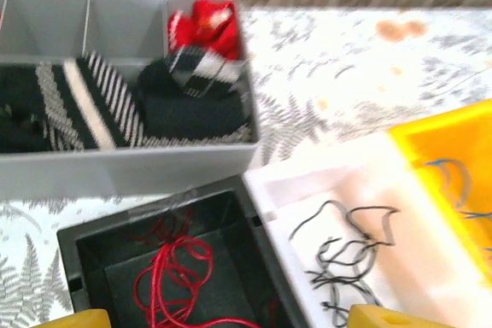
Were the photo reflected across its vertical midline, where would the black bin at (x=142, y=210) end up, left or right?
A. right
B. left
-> A
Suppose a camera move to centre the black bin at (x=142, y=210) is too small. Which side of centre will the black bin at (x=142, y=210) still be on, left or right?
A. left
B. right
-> A
